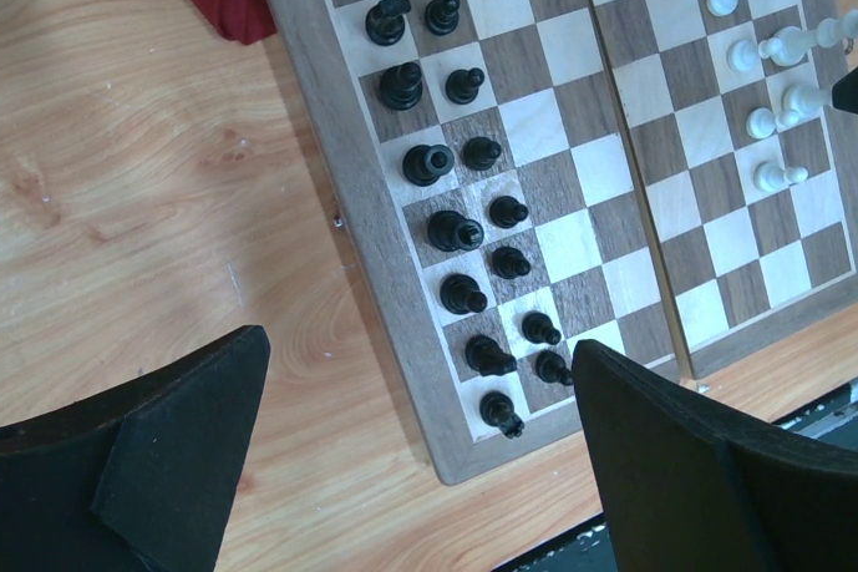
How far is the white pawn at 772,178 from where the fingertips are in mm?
242
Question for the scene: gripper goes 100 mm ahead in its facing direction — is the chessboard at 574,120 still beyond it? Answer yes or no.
yes
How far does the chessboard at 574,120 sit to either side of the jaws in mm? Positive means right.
+74
